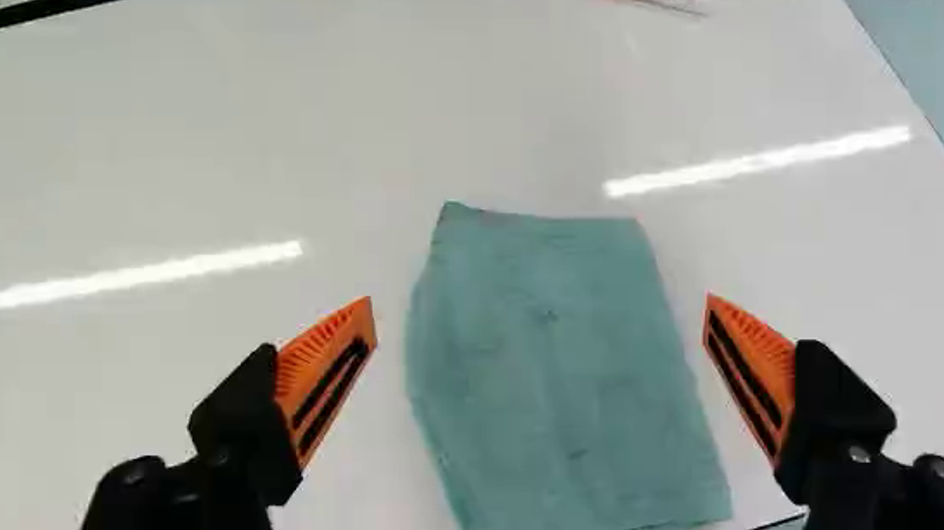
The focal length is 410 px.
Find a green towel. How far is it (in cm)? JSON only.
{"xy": [549, 381], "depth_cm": 26.6}
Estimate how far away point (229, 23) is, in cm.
42.3
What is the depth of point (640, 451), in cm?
25.5
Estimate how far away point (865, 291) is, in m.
0.308
